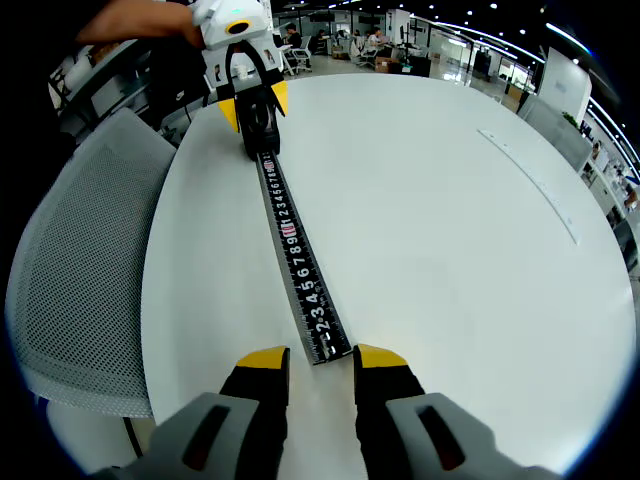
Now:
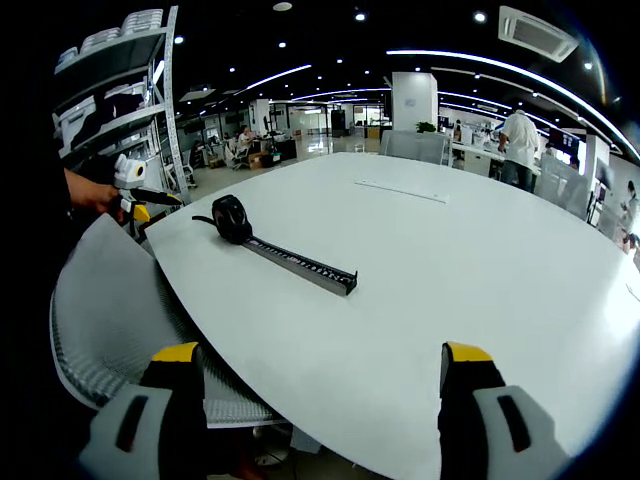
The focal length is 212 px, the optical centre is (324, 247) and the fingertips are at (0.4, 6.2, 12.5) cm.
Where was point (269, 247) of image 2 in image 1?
[278, 185]
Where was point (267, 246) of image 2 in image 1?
[278, 181]
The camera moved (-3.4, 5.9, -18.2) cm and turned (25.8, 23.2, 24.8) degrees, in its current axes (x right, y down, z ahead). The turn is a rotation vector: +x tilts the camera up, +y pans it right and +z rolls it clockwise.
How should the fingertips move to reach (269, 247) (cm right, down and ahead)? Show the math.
Same point in image 1: (278, 185)
Lens distortion: small
With the camera's turn undone = (278, 185) rotated by (-25.8, -23.2, -24.8) degrees = (170, 330)
Shift in x = 170 - 269 = -99 px
Pixels from centre = 170 - 324 = -154 px
Depth = (focal length * move right - pixels from centre * move ahead) / shift = (212 * (-3.4) - (-154) * (-18.2)) / (-99) = (-720.8 - 2802.8) / (-99) = -3523.6 / (-99) = 35.6 cm
Right of the camera: about -9.4 cm
Down from the camera: about 0.0 cm
Offset = (right, down, depth) - fingertips = (-9.4, 0.0, 35.6) - (0.4, 6.2, 12.5) = (-9.8, -6.2, 23.1) cm
Would closing now pinch that exact spot? no
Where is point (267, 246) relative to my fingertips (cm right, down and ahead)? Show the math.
Same point in image 1: (278, 181)
Lens distortion: small
With the camera's turn undone = (278, 181) rotated by (-25.8, -23.2, -24.8) degrees = (169, 326)
Shift in x = 169 - 267 = -98 px
Pixels from centre = 169 - 324 = -155 px
Depth = (focal length * move right - pixels from centre * move ahead) / shift = (212 * (-3.4) - (-155) * (-18.2)) / (-98) = (-720.8 - 2821) / (-98) = -3541.8 / (-98) = 36.1 cm
Right of the camera: about -9.9 cm
Down from the camera: about -0.1 cm
Offset = (right, down, depth) - fingertips = (-9.9, -0.1, 36.1) - (0.4, 6.2, 12.5) = (-10.3, -6.3, 23.6) cm
Would closing now pinch that exact spot? no
